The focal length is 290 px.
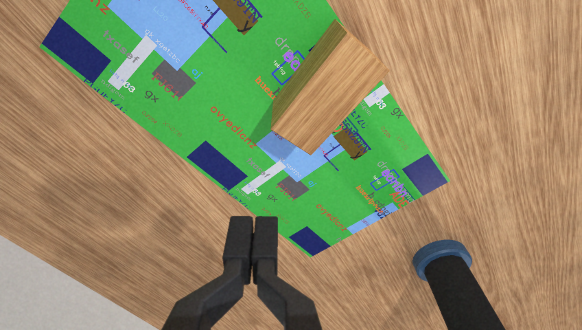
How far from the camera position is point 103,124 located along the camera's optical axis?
1.160ft

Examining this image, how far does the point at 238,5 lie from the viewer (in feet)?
0.926

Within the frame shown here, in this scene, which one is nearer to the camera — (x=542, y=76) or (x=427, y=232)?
(x=542, y=76)

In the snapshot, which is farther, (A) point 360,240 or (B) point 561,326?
(B) point 561,326

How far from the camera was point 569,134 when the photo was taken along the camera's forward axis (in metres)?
0.371

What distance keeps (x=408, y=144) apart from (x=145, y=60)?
32.2cm

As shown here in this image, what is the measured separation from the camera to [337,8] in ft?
0.941

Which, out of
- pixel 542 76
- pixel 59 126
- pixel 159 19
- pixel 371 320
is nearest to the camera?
pixel 159 19

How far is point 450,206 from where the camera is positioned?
1.440 feet

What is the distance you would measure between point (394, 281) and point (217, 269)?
32.5 cm

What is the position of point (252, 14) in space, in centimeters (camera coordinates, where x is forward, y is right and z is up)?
(28.6, -3.7, 14.8)

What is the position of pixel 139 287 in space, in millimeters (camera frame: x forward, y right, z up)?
(542, -281, -226)

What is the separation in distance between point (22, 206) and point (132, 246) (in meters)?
0.159

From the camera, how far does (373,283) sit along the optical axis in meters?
0.547

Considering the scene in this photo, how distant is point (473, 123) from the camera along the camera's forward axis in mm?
360

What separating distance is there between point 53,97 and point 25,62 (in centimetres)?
4.0

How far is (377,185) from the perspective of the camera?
1.349 feet
